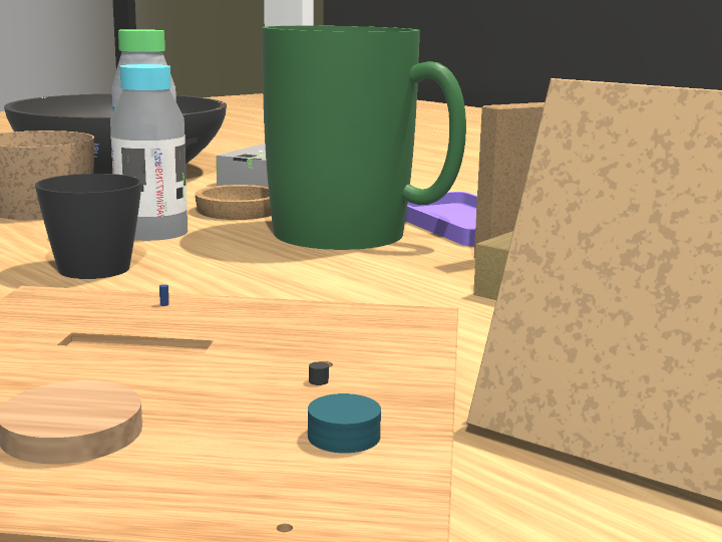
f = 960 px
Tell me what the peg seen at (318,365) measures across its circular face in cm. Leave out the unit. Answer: 0.7
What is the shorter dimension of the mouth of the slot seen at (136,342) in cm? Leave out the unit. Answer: 1.5
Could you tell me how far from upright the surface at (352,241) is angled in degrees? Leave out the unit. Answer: 7
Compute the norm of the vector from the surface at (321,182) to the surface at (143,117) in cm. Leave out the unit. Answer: 11.3
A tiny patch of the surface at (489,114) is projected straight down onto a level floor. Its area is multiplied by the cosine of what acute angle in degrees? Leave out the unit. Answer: 90
